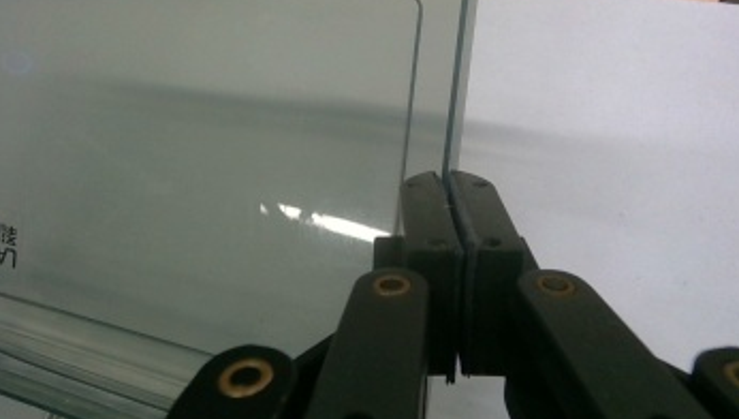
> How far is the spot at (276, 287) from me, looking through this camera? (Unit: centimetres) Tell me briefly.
Depth: 13.4 cm.
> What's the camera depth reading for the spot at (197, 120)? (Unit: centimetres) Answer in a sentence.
The camera is 15.3 cm from the spot at (197, 120).
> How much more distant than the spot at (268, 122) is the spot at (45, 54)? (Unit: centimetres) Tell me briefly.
Close to 3.9 cm.
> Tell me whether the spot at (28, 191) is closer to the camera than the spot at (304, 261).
no
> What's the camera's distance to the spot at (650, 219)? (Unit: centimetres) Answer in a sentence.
The depth is 14.6 cm.
